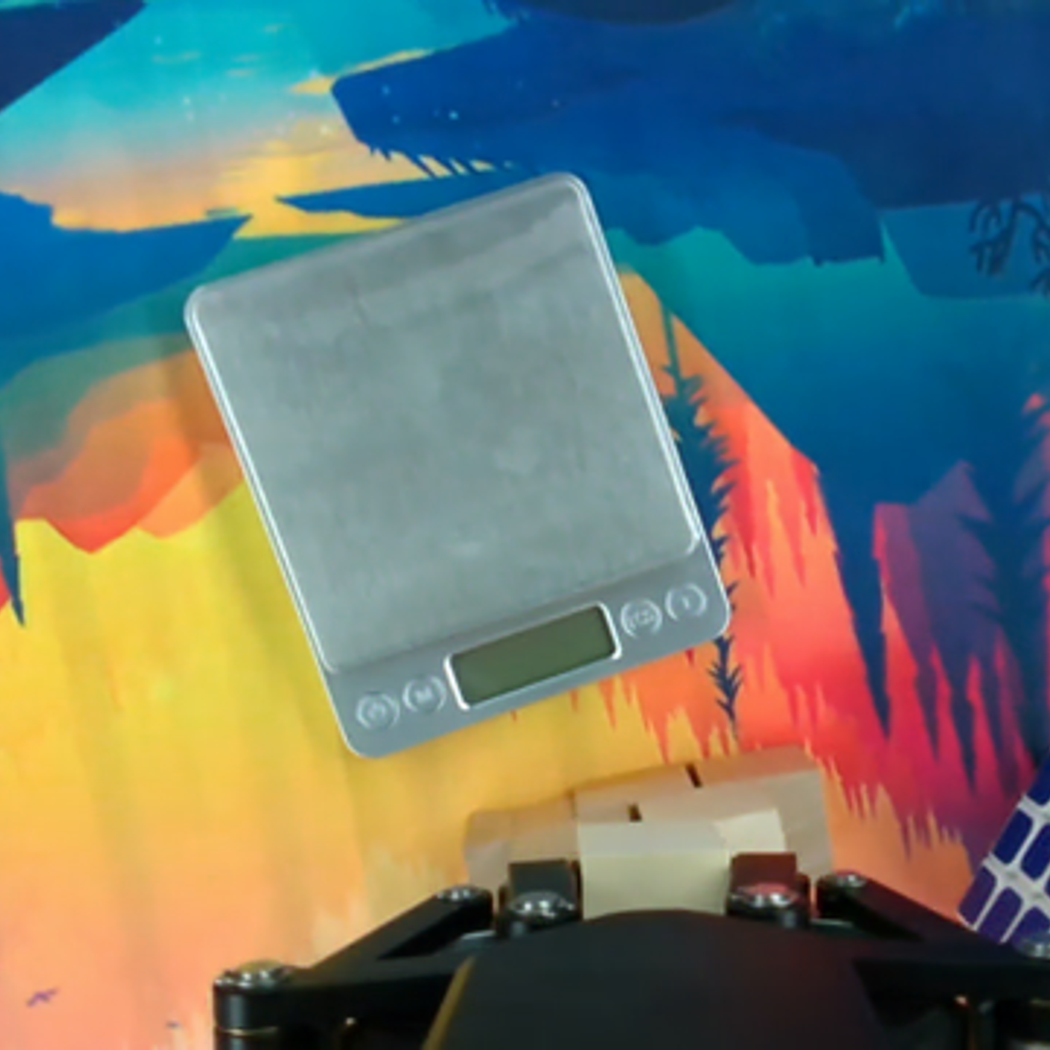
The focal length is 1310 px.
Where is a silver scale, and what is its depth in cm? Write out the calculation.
Pixel: (433, 383)
Endpoints: (380, 235), (540, 698)
Apparent size = sqrt((540 - 380)**2 + (698 - 235)**2) = 490 px
True size ~ 12.5 cm
Distance from the camera = focal length * true size / apparent size = 1310 * 12.5 / 490 = 33.4 cm
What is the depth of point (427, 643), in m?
0.34
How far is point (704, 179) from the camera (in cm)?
35.0
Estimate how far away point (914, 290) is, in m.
0.36
